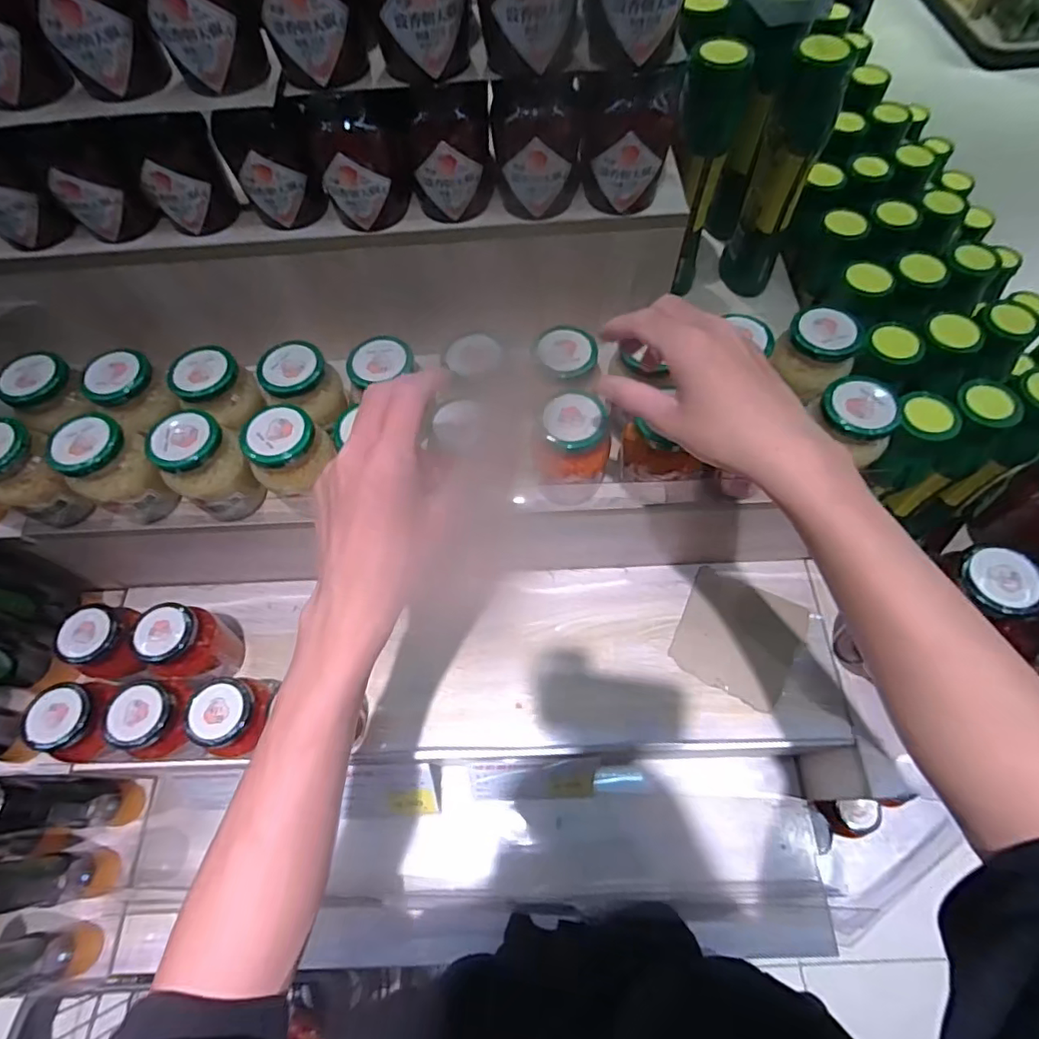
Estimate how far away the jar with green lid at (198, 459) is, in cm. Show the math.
Edges: (161, 420), (254, 513)
Physical size ~ 11.8 cm
Apparent size = sqrt((254 - 161)**2 + (513 - 420)**2) = 132 px
Focal length ~ 560 px
Depth = focal length * physical size / apparent size = 560 * 11.8 / 132 = 50.1 cm
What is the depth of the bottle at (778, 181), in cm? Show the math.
Edges: (834, 35), (732, 291)
Physical size ~ 27.6 cm
Apparent size = sqrt((834 - 732)**2 + (291 - 35)**2) = 276 px
Depth = focal length * physical size / apparent size = 560 * 27.6 / 276 = 56.0 cm
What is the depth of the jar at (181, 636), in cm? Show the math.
Edges: (131, 642), (245, 642)
Physical size ~ 11.8 cm
Apparent size = 245 - 131 = 114 px
Depth = focal length * physical size / apparent size = 560 * 11.8 / 114 = 58.0 cm
